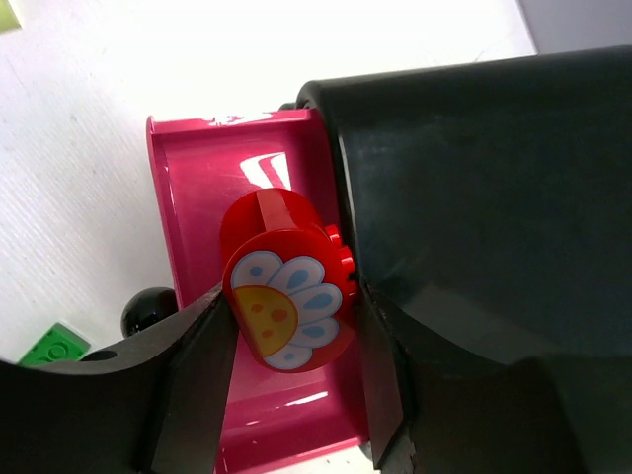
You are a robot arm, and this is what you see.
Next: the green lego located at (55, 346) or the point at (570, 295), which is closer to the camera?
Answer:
The point at (570, 295)
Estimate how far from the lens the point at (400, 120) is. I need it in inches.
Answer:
~6.3 inches
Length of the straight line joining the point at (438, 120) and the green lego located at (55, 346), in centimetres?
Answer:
~31.7 centimetres
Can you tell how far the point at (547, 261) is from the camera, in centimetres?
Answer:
~19.2 centimetres
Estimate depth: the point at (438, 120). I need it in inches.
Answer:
~6.5 inches
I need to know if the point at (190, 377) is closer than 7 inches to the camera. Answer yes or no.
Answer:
Yes
